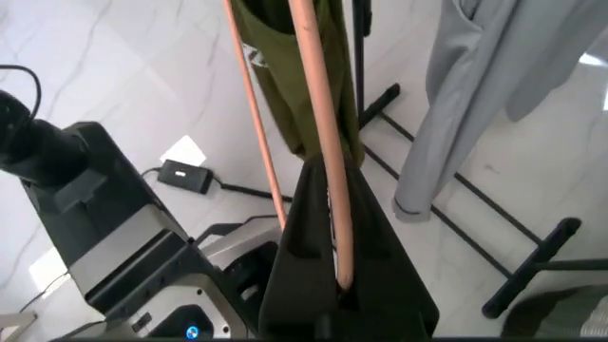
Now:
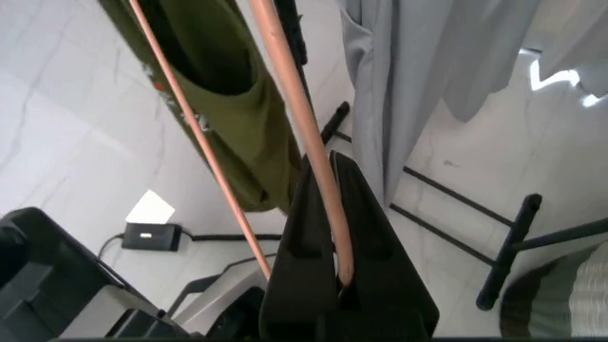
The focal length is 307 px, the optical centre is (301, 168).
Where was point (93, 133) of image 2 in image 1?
[148, 69]
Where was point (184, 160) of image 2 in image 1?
[227, 111]
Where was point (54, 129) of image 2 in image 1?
[114, 59]
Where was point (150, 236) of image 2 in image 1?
[184, 175]
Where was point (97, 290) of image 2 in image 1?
[140, 206]
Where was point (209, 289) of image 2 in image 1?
[230, 234]
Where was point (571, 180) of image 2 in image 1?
out of view
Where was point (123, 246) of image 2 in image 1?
[158, 179]
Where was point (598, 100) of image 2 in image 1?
out of view
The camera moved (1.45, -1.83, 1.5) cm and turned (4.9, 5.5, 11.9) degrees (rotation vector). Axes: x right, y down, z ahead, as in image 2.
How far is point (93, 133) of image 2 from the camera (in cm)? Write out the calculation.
In image 1: (148, 69)
Lens distortion: small
Without the rotation = (148, 69) rotated by (-4.9, -5.5, -11.9) degrees = (97, 130)
Disparity in x = 97 - 93 = 4 px, too small to triangulate
Depth ~ 136.9 cm
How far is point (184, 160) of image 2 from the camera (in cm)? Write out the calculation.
In image 1: (227, 111)
Lens distortion: small
Without the rotation = (227, 111) rotated by (-4.9, -5.5, -11.9) degrees = (188, 156)
Disparity in x = 188 - 184 = 4 px, too small to triangulate
Depth ~ 126.0 cm
